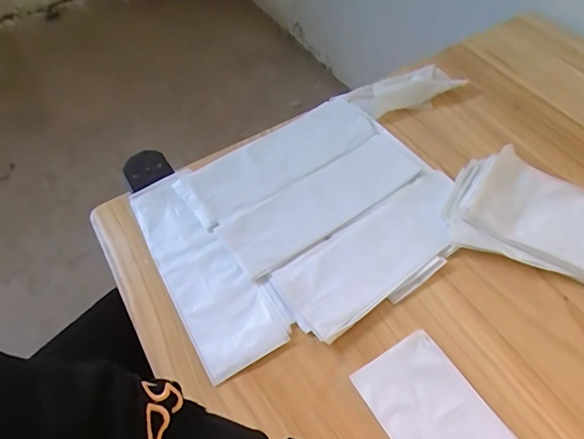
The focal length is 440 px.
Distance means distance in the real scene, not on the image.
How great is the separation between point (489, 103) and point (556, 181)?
18.3 cm

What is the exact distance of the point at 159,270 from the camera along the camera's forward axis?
19.02 inches

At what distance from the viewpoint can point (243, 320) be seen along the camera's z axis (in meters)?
0.451

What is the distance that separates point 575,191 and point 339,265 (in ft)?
0.913

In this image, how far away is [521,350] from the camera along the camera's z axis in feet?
1.396

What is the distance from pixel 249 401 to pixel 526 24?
751mm

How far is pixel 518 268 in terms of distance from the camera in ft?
1.553

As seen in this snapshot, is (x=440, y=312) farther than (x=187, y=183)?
No

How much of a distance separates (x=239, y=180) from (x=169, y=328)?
19.6 centimetres

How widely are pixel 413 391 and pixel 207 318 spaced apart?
8.29 inches

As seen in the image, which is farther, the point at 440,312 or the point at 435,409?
the point at 440,312

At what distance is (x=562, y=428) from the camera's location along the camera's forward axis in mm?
386

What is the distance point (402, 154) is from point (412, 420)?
320mm

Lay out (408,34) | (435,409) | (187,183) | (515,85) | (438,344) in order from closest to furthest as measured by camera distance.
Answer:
1. (435,409)
2. (438,344)
3. (187,183)
4. (515,85)
5. (408,34)

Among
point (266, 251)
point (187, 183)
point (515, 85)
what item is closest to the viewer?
point (266, 251)

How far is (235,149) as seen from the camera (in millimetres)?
592

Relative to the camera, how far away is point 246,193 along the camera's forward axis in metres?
0.541

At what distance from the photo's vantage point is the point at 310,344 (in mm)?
437

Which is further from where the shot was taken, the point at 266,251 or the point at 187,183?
the point at 187,183

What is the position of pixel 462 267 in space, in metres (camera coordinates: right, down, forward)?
(0.183, 0.051, 0.473)

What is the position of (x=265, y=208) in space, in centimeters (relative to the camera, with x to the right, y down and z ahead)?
(-3.2, -1.3, 53.5)

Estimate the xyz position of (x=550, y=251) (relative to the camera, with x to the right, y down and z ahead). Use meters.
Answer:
(0.269, 0.033, 0.459)

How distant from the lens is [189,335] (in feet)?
1.430
